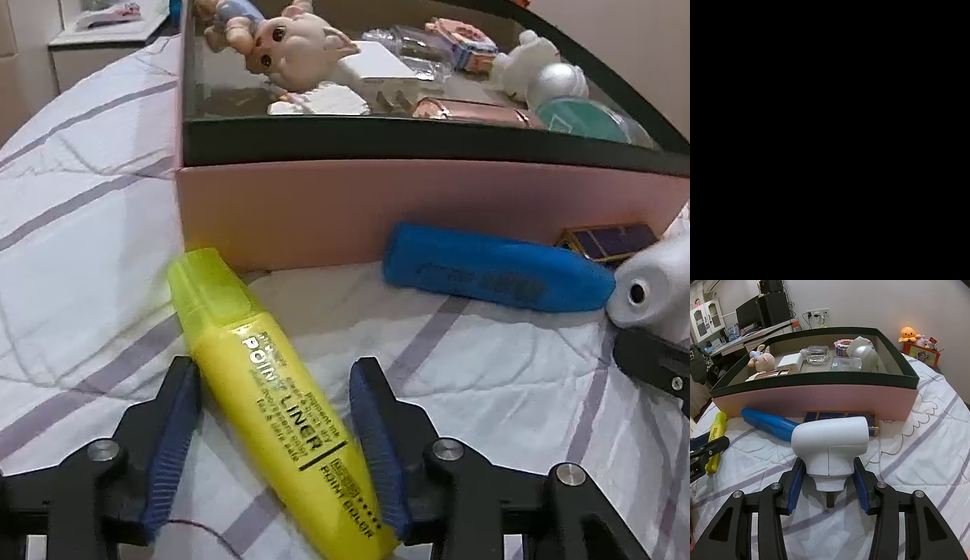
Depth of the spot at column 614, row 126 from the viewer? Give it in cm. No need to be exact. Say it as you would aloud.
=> Seventeen centimetres
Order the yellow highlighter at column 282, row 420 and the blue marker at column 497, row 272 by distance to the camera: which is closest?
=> The yellow highlighter
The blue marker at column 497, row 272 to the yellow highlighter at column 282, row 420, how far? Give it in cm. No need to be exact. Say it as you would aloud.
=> Nine centimetres
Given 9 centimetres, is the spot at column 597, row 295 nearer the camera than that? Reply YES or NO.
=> NO
